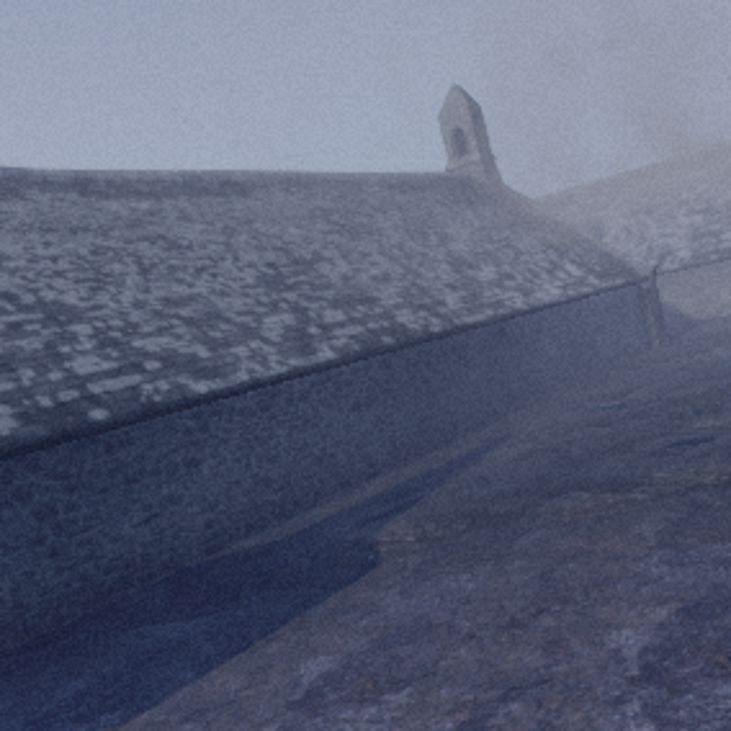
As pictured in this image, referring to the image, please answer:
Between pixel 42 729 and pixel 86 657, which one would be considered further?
pixel 86 657

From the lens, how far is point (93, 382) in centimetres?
1477

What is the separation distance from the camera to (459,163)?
36.5 meters

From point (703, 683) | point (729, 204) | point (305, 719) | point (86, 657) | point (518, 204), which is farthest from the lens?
point (729, 204)

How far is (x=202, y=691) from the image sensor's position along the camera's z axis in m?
9.16

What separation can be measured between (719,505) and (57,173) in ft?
58.1

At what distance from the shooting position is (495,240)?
97.8 ft

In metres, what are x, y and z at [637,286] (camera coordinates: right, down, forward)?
(11.19, -3.24, 32.80)

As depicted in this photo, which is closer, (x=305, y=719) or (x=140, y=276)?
(x=305, y=719)

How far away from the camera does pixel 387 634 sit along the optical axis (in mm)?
9390

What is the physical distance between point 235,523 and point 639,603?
9184mm

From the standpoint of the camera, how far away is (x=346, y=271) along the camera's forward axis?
2267cm

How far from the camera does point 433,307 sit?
2275cm

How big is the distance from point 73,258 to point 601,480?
1206 cm

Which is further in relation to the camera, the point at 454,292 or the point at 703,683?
the point at 454,292

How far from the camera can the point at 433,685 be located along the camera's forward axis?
780 centimetres

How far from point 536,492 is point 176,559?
6406mm

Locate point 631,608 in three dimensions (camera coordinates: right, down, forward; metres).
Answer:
(2.76, 2.49, 8.34)

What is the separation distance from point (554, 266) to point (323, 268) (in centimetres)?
1119

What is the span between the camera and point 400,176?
3240 centimetres

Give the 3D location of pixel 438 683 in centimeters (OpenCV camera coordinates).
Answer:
(72, 299, 783)

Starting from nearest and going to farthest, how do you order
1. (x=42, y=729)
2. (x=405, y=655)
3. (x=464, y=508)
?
(x=405, y=655) < (x=42, y=729) < (x=464, y=508)

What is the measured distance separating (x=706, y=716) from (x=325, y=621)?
5250 millimetres
